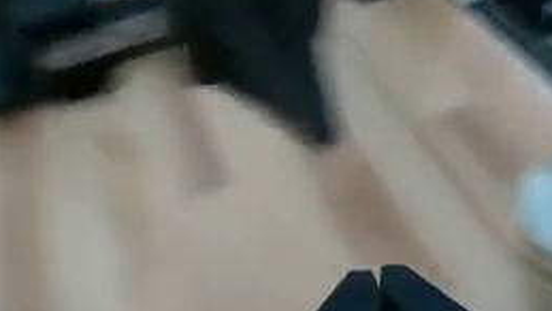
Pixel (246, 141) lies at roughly 51 cm from the camera.
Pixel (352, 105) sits 51 cm from the camera.
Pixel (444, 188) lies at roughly 42 cm from the camera.
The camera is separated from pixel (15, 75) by 62 cm.
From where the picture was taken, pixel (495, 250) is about 38 cm away.
